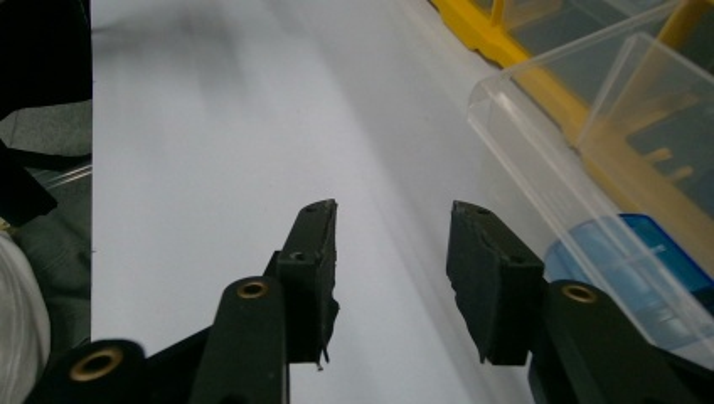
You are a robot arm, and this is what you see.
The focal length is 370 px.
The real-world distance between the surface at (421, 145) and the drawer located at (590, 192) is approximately 15.7 cm.
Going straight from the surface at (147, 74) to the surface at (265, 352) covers 38.9 cm.
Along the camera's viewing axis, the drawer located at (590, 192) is 11.4 cm out.
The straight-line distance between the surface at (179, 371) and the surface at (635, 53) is 21.7 cm.
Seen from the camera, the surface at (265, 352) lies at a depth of 5.6 cm.
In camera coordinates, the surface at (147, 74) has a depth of 35.9 cm.
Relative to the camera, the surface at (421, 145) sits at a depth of 26.4 cm.
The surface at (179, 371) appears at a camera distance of 6.3 cm.
